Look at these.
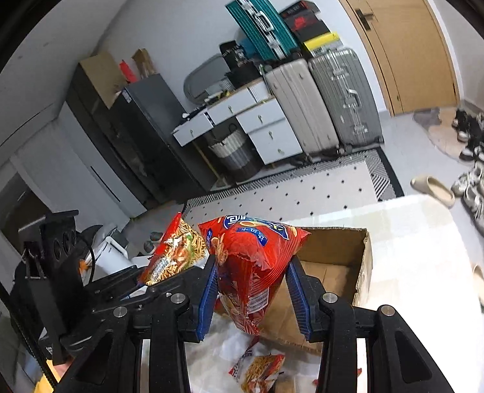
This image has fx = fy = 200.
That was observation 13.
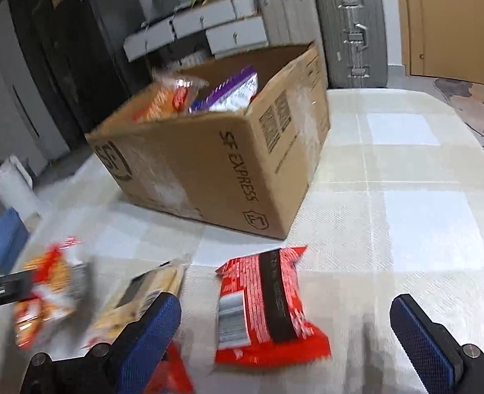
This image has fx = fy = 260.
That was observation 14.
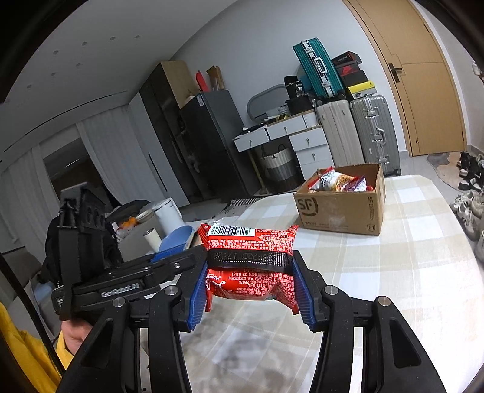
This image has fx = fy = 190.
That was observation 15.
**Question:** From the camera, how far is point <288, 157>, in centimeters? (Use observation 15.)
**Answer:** 208

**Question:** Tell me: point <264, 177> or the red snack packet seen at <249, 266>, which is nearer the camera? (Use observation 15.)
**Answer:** red snack packet seen at <249, 266>

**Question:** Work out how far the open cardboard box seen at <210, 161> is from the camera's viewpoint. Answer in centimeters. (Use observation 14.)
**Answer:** 16

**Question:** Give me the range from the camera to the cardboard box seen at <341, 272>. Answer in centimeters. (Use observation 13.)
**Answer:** 29

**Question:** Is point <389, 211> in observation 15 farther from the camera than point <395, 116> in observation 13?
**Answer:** no

